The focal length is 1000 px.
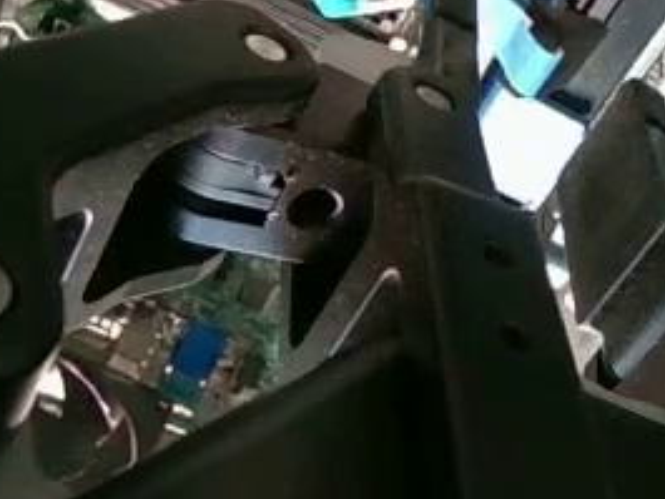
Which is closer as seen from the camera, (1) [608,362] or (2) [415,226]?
(2) [415,226]

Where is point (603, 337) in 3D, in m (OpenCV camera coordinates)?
(0.035, 0.011, 0.127)

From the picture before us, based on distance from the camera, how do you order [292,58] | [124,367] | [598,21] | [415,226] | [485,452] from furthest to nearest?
[124,367], [598,21], [292,58], [415,226], [485,452]

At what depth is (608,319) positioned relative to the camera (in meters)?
0.126

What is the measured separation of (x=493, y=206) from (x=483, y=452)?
0.107 ft

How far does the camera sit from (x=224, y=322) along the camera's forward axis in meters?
0.495

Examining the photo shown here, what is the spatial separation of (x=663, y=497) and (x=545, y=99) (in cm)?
13.7

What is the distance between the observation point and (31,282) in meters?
0.073

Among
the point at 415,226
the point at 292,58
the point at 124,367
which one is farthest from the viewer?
the point at 124,367

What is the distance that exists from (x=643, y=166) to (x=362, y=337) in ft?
0.181

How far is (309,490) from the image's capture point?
0.233 ft

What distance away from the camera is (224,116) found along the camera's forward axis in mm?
100

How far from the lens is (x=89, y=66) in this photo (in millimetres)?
95

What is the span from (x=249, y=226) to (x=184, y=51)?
0.81 inches

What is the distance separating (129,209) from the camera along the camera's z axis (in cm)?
10.7

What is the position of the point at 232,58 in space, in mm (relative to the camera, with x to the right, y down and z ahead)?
(-10, -20, 105)

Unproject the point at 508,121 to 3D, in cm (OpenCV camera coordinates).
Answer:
(3.8, -2.8, 21.0)

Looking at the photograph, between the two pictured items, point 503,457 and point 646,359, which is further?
point 646,359

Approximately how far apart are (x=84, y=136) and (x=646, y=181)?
7.5cm

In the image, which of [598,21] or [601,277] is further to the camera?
[598,21]

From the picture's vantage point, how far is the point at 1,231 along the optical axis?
0.248ft

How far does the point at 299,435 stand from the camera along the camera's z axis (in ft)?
0.244
